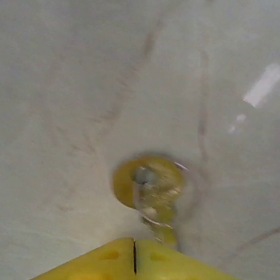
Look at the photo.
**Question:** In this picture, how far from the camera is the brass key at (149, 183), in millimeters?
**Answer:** 90 millimetres

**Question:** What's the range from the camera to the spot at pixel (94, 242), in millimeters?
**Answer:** 97 millimetres

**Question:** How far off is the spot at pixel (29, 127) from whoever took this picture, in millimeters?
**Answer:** 83 millimetres

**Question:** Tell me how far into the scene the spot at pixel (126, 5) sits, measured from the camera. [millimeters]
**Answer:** 73 millimetres

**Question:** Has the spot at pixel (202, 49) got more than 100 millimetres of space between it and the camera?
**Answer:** No

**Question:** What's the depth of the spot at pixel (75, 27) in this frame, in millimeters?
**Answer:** 74 millimetres

